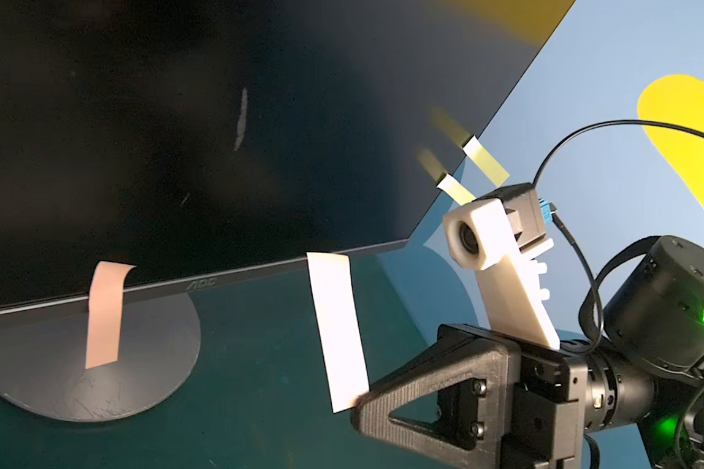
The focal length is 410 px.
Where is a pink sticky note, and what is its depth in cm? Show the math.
Location: (105, 298)
Edge pixels: (96, 366), (114, 262)
Size in the image = sqrt((114 - 96)^2 + (366 - 262)^2) = 106 px
True size: about 6.8 cm
Distance = focal length * true size / size in the image = 410 * 6.8 / 106 = 26.3 cm
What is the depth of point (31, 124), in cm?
16.8
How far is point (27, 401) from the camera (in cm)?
34.8
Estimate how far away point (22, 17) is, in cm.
14.3
